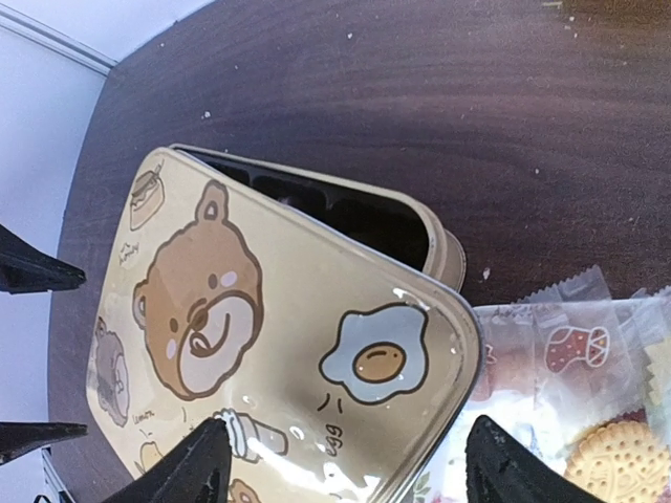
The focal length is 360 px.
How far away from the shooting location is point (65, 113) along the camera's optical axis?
458mm

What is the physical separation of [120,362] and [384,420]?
14.5cm

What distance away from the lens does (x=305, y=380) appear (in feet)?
0.348

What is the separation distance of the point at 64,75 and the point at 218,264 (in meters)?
0.621

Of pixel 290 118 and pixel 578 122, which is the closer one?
pixel 578 122

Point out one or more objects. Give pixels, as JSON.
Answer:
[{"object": "clear wrapped packet", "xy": [567, 347]}]

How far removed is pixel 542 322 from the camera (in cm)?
11.8

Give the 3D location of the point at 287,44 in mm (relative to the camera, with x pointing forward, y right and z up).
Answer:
(242, -41, 158)

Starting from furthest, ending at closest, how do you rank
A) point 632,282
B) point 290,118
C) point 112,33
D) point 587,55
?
point 112,33
point 290,118
point 587,55
point 632,282

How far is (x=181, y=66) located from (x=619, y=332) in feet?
1.379

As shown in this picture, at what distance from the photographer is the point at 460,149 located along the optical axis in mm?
165

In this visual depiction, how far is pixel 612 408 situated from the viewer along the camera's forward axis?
98 mm

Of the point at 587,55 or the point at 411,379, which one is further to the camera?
the point at 587,55

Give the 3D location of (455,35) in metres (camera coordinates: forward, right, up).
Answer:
(0.175, 0.067, 0.125)

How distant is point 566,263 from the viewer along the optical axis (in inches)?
5.20

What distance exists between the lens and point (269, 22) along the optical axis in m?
0.262

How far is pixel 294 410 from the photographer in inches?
4.19

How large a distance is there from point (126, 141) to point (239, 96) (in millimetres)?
199
